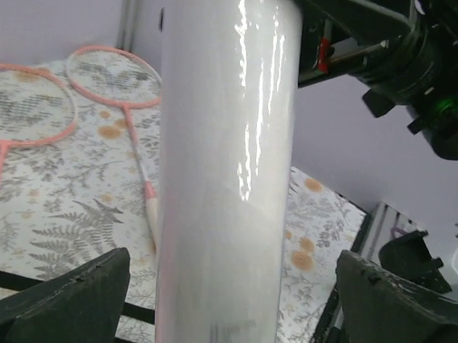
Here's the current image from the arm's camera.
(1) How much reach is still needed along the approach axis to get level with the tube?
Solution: approx. 6.2 centimetres
